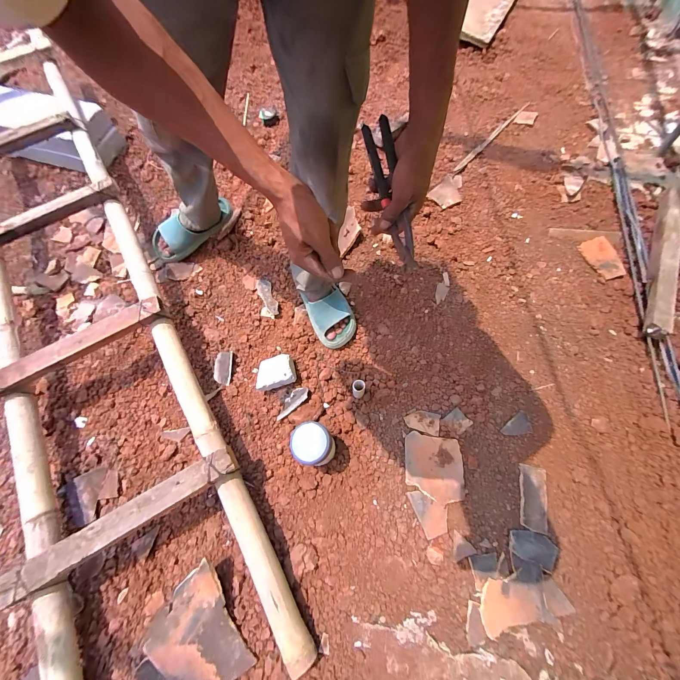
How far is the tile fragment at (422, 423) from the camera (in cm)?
81.5
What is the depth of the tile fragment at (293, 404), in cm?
84.3
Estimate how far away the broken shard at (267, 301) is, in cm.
98.4
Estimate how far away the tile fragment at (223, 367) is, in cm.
89.0
